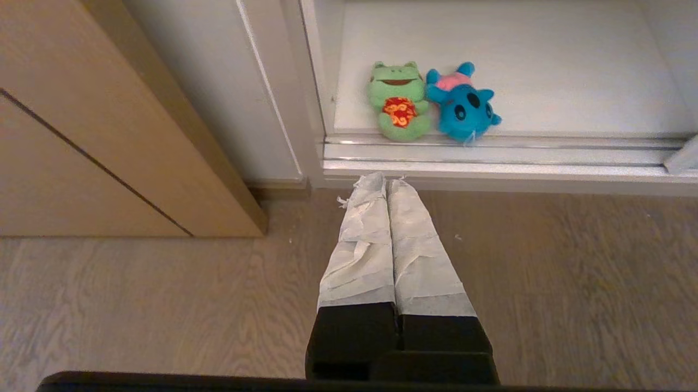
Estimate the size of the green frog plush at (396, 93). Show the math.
Real span: about 16.6 cm
Edge pixels: (392, 65), (405, 141)
Span in the image = sqrt((405 - 392)^2 + (141 - 65)^2) = 77 px
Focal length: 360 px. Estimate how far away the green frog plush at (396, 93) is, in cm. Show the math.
Depth = focal length * real span / span in the image = 360 * 16.6 / 77 = 77.6 cm
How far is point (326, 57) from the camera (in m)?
0.663
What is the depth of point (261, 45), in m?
0.443
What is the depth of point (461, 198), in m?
0.791
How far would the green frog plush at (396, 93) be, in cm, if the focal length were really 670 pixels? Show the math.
Depth = focal length * real span / span in the image = 670 * 16.6 / 77 = 144.4 cm
